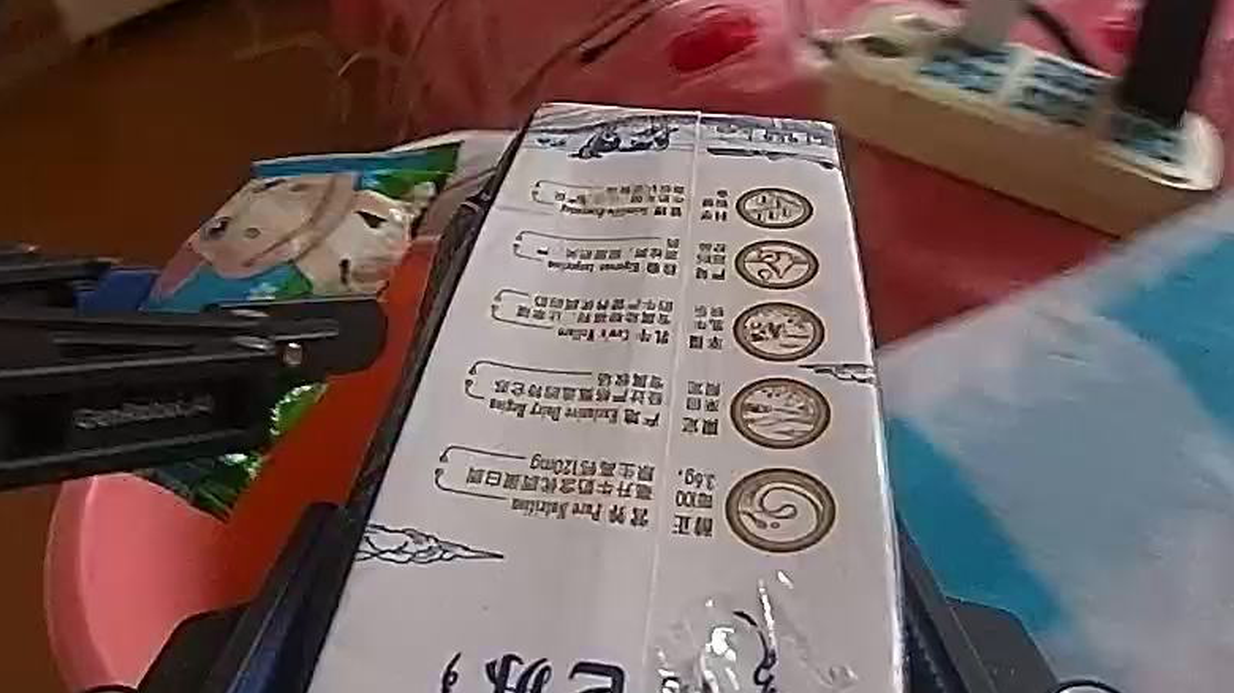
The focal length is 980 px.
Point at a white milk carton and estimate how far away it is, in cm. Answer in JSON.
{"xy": [608, 681], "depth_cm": 7.9}
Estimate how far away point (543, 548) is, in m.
0.091
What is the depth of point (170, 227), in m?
1.220
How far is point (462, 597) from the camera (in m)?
0.086
